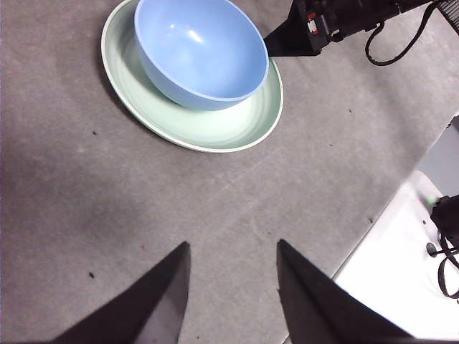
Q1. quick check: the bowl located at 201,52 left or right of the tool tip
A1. left

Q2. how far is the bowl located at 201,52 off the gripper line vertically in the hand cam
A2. up by 0.069 m

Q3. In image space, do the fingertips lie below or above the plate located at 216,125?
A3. below

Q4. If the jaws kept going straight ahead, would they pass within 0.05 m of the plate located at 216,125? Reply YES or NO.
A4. YES

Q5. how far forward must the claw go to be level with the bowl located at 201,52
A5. around 0.304 m

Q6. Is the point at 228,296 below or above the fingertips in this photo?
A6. below

